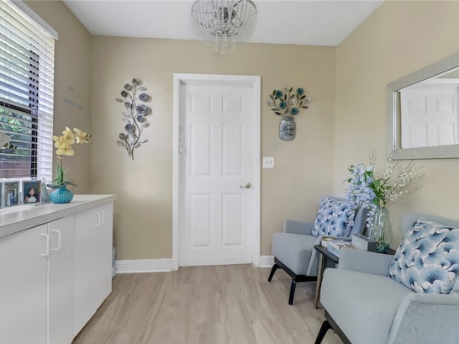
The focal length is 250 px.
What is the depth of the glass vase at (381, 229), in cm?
176.3
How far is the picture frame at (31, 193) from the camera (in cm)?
149.5
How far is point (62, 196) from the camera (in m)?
1.608
